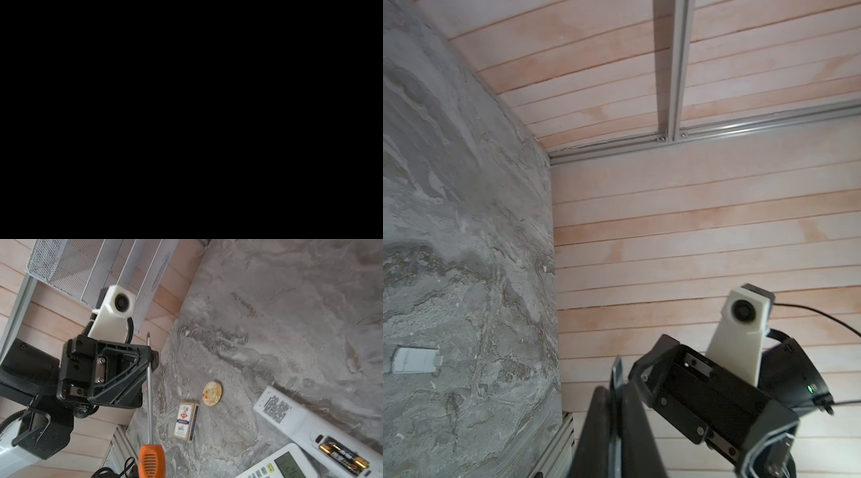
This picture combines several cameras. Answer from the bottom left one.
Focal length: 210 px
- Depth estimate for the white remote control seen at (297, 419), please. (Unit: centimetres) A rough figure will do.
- Its depth is about 33 cm.
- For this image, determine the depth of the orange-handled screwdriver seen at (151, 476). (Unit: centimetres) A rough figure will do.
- It's about 15 cm away.
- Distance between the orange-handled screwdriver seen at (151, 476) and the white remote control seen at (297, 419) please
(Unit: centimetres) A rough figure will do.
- Best guess: 26 cm.
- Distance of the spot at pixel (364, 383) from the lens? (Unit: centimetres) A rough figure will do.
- It's 31 cm away.
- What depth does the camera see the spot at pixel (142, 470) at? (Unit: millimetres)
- Approximately 150 mm.
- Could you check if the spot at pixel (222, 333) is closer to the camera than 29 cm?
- No
